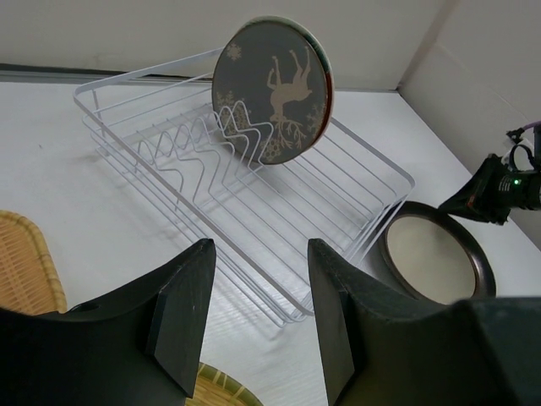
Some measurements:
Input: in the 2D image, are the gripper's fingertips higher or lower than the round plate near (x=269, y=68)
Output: In the 2D image, the gripper's fingertips appear lower than the round plate near (x=269, y=68).
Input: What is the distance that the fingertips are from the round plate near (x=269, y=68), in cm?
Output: Looks like 41.7 centimeters.
